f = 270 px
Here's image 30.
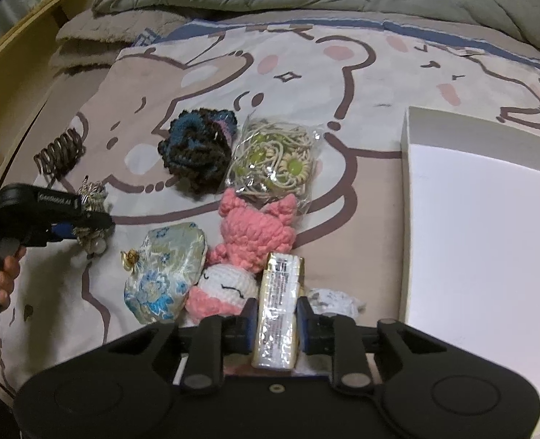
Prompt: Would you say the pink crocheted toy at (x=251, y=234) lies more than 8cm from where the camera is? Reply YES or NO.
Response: YES

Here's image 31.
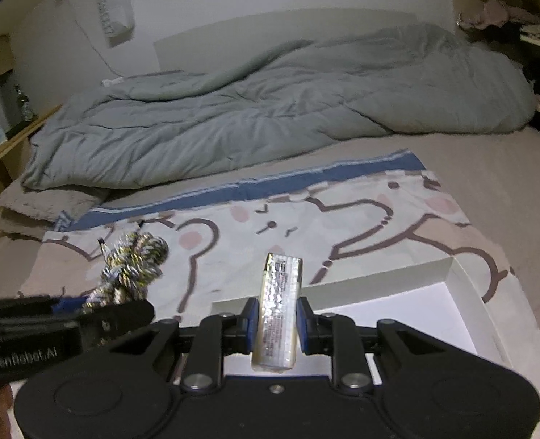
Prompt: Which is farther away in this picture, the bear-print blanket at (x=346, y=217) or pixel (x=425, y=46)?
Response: That's pixel (x=425, y=46).

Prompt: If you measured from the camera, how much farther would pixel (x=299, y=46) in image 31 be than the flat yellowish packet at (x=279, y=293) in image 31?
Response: Roughly 73.3cm farther from the camera.

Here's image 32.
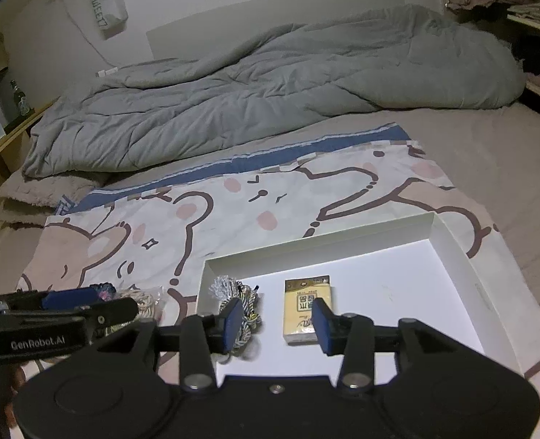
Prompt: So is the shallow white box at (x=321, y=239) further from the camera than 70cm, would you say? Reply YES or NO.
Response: NO

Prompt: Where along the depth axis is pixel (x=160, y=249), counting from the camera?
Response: Around 44.1cm.

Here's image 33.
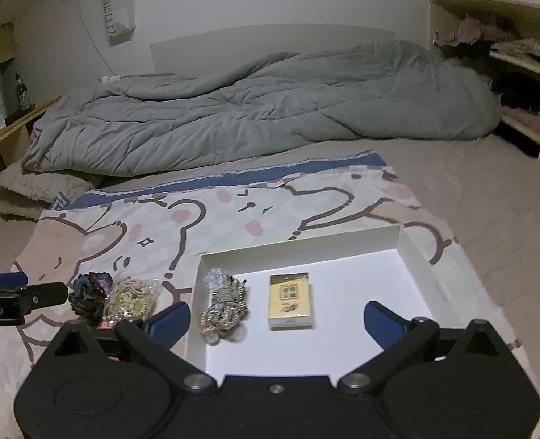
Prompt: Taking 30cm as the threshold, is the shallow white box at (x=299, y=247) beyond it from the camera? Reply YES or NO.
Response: YES

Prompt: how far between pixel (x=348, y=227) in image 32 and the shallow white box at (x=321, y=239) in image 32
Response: It's about 7.8cm.

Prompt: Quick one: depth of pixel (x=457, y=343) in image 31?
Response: I'd say 23.8cm.

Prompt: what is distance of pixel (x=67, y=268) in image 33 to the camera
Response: The camera is 45.9cm from pixel (x=67, y=268) in image 33.

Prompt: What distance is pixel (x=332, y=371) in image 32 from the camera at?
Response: It's roughly 24.4cm from the lens.

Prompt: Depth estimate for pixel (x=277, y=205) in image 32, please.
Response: About 46.3cm from the camera.

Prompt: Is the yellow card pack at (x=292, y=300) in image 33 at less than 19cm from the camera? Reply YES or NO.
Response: NO

